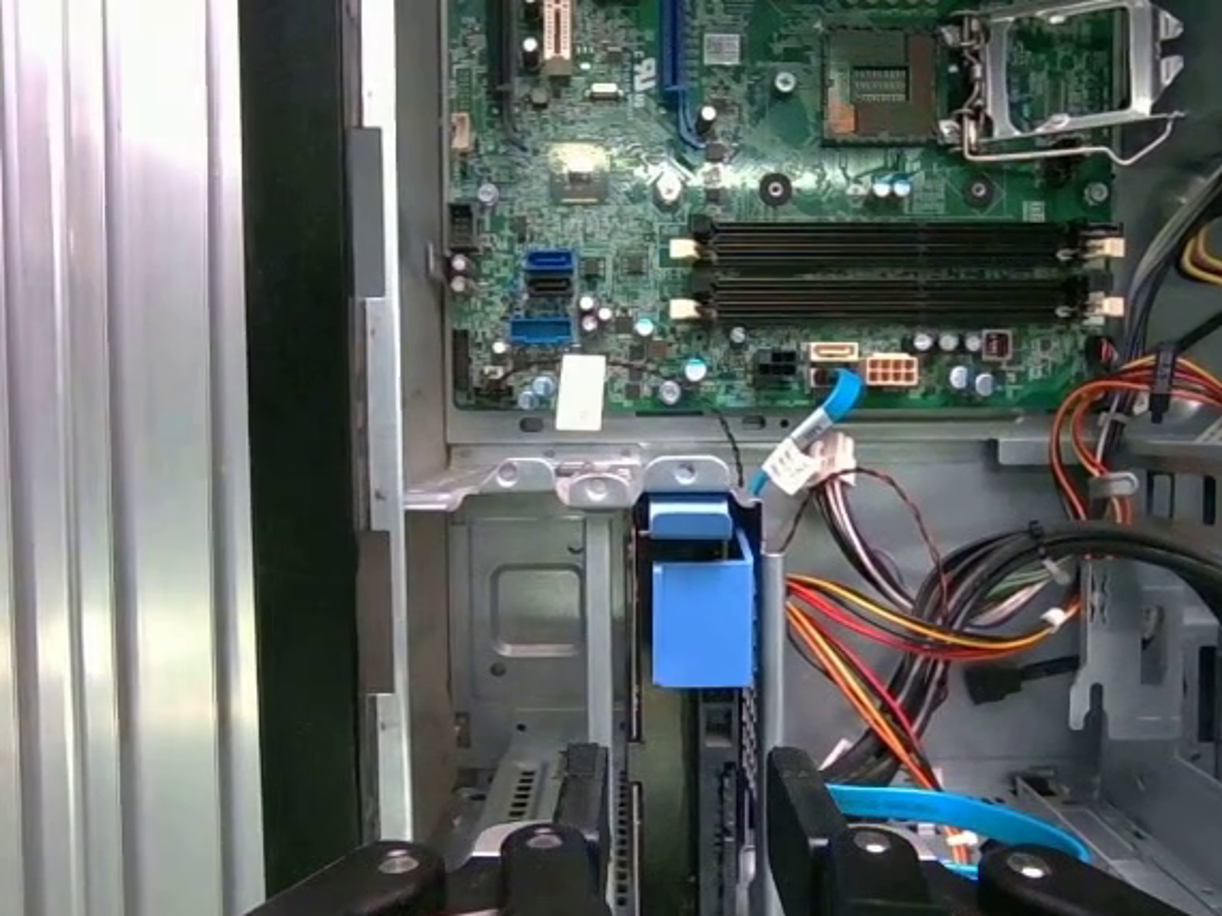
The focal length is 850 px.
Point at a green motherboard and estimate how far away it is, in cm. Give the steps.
Pixel: (814, 80)
Endpoints: (450, 172), (1109, 172)
Size in pixels = 1109 − 450 = 659 px
True size ≈ 24.0 cm
Distance from the camera = focal length × true size ÷ size in pixels = 850 × 24.0 ÷ 659 = 31.0 cm
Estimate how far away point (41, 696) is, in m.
0.332
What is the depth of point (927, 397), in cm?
31.1
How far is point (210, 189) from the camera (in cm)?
32.5
